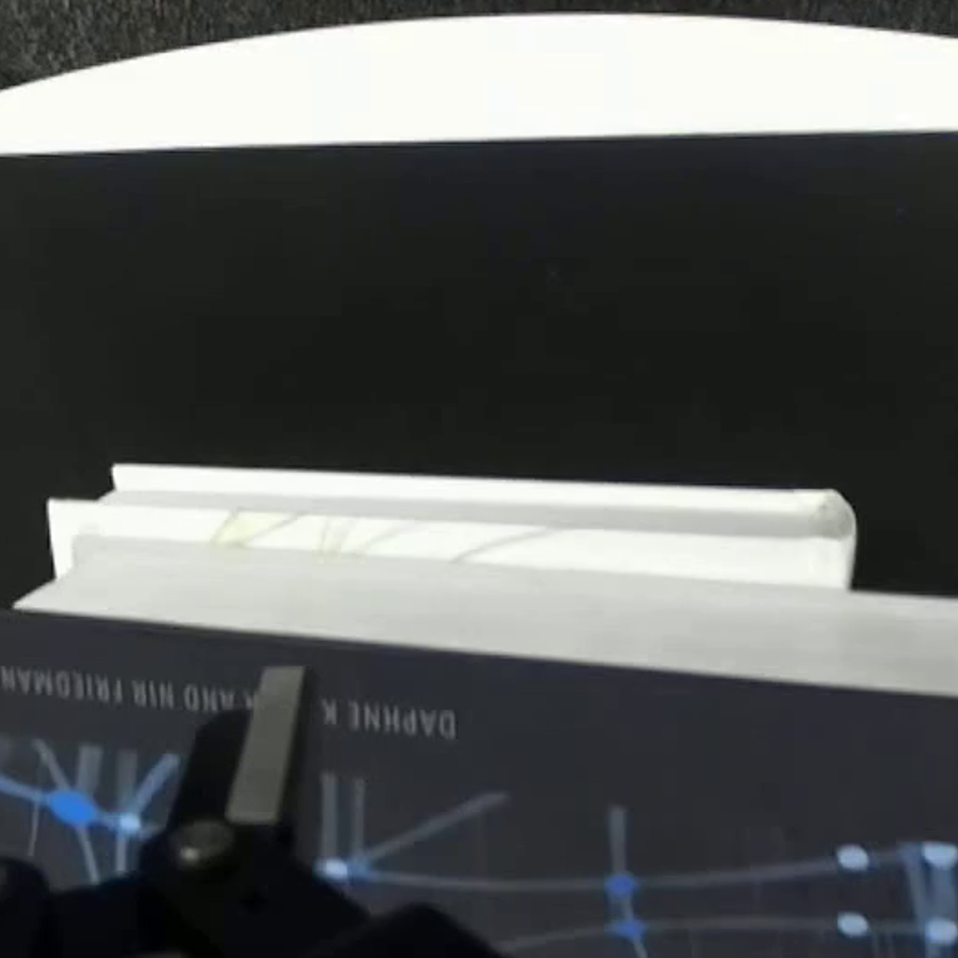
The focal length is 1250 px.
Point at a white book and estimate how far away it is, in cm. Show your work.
Location: (464, 539)
Endpoints: (49, 519), (856, 534)
Apparent size = √((856 - 49)² + (534 - 519)²) = 807 px
Actual size ≈ 19.8 cm
Distance from the camera = focal length · actual size / apparent size = 1250 · 19.8 / 807 = 30.7 cm
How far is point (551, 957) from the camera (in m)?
0.249
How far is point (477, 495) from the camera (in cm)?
30.5
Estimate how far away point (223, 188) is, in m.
0.296
